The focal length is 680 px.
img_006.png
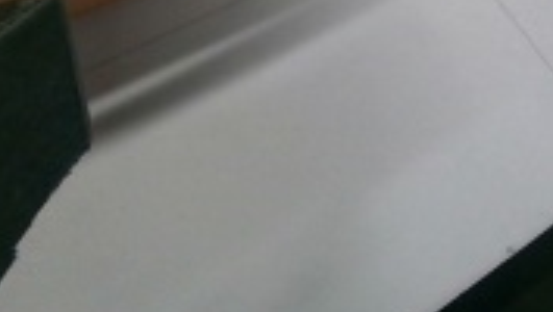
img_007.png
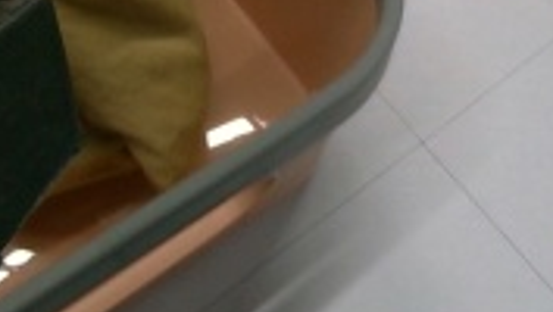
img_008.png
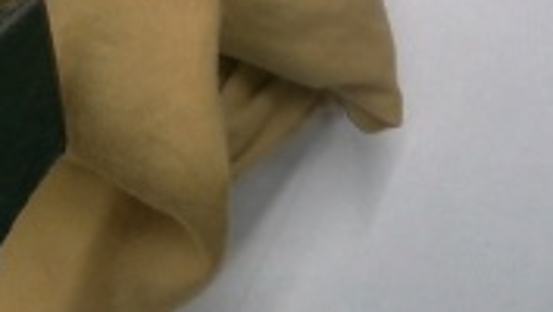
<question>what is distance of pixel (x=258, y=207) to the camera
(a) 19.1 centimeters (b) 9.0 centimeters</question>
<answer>a</answer>
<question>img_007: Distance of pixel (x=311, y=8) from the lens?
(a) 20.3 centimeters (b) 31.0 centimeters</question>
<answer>a</answer>
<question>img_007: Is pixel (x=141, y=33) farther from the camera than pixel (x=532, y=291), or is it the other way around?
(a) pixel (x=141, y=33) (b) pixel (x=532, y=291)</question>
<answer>b</answer>
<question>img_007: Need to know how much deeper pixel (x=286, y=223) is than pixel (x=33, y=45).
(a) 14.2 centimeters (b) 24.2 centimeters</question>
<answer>a</answer>
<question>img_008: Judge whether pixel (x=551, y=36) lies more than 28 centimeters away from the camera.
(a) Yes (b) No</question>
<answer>b</answer>
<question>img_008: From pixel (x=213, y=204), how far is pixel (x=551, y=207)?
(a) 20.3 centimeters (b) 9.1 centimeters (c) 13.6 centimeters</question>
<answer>c</answer>
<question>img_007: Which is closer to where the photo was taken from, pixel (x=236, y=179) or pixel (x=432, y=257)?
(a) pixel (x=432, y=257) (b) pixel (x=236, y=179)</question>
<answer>b</answer>
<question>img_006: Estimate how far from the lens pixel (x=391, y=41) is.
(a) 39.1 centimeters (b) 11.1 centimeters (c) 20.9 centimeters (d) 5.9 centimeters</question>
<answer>c</answer>
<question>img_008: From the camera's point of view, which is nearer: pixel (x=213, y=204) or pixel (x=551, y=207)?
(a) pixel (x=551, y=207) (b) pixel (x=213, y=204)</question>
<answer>b</answer>
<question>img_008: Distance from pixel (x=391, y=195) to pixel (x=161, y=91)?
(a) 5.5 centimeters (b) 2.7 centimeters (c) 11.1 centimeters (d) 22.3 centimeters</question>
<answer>c</answer>
